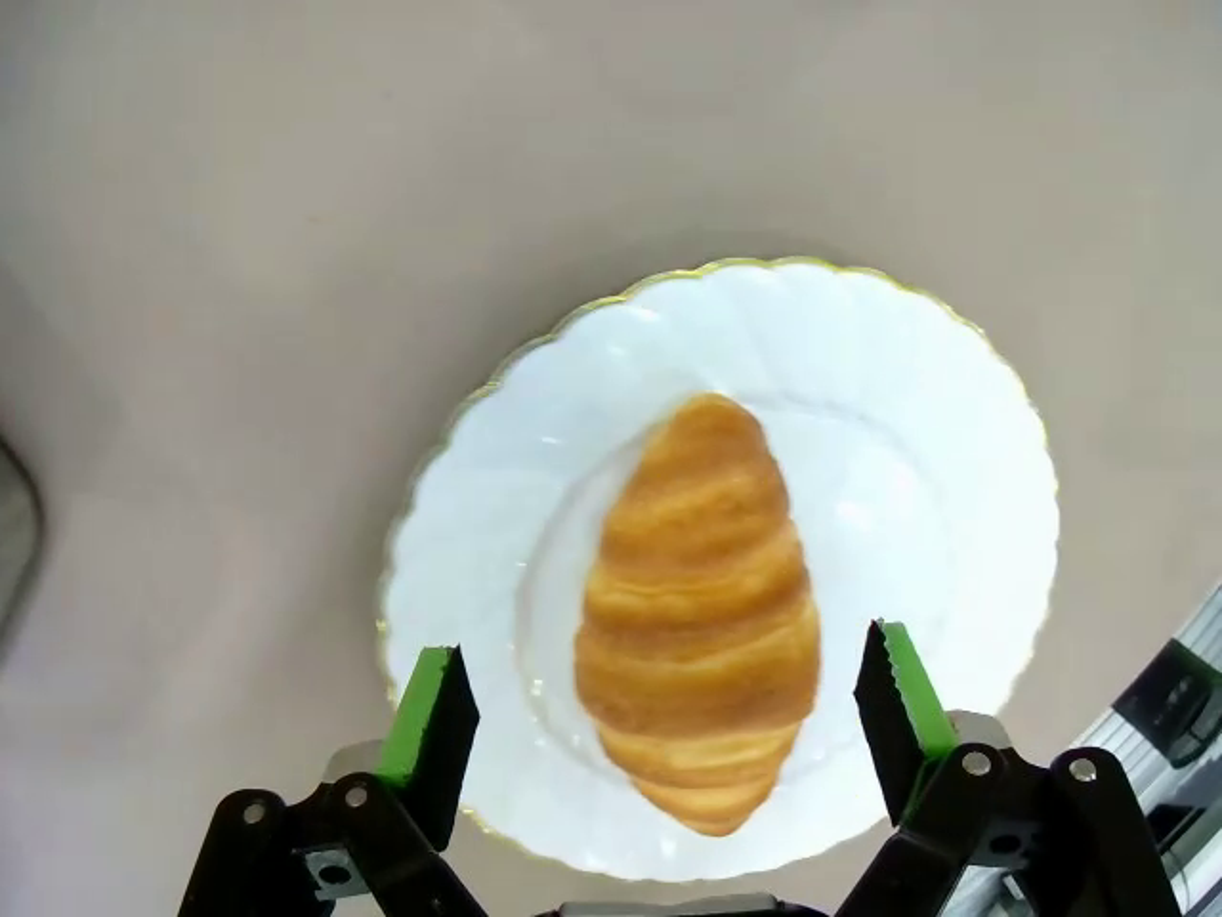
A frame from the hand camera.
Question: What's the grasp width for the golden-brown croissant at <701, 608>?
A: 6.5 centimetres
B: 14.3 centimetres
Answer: A

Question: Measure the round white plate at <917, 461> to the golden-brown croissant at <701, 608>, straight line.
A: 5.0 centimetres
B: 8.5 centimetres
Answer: B

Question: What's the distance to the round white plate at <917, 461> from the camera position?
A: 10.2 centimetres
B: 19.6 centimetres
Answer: B

